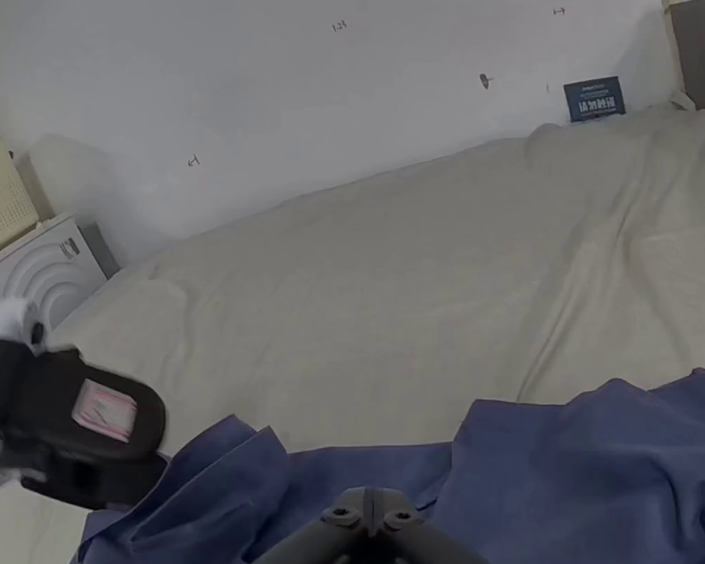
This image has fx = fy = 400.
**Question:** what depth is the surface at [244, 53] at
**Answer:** roughly 110.0 cm

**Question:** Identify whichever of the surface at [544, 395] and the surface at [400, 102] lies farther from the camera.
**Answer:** the surface at [400, 102]

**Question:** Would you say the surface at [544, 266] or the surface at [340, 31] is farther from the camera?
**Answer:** the surface at [340, 31]

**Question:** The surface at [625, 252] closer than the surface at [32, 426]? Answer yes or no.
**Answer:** no

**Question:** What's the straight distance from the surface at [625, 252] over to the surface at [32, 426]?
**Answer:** roughly 45.8 cm

